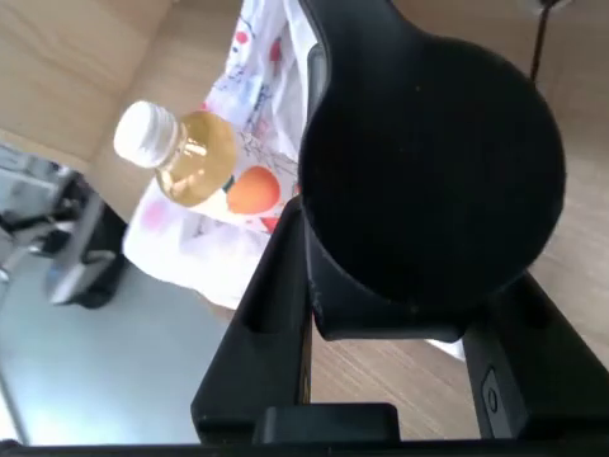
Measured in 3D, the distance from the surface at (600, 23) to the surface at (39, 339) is 8.0ft.
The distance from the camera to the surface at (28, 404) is 6.5ft.
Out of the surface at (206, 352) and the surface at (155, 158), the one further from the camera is the surface at (206, 352).
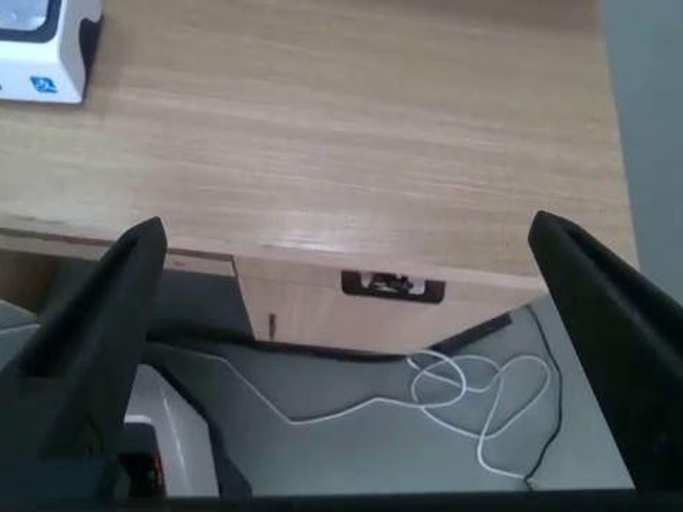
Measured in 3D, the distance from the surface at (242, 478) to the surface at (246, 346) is 0.9ft.
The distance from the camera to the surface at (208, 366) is 3.4ft.
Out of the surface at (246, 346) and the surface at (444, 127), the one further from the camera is the surface at (246, 346).
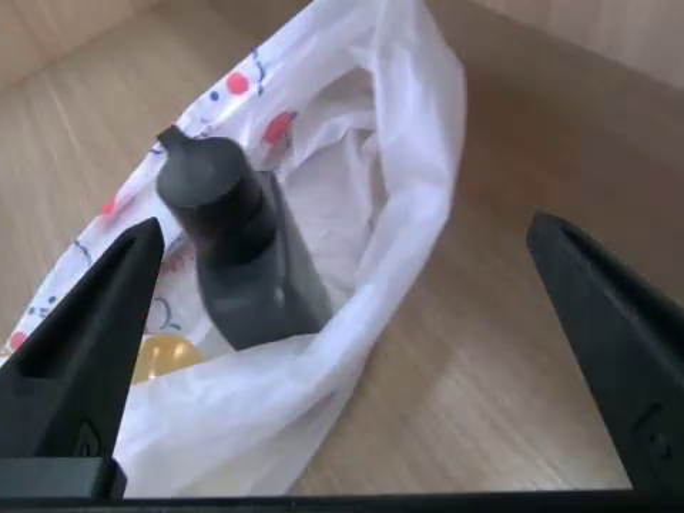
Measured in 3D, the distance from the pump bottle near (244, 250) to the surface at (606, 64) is 1.0ft.
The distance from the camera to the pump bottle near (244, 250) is 0.6ft.
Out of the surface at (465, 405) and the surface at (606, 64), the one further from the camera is the surface at (606, 64).
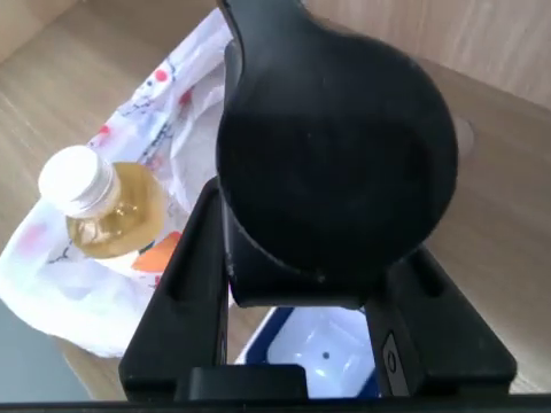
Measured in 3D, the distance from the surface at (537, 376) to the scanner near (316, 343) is 0.6ft.
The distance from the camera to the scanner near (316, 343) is 0.8ft.
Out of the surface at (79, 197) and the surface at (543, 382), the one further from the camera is the surface at (543, 382).
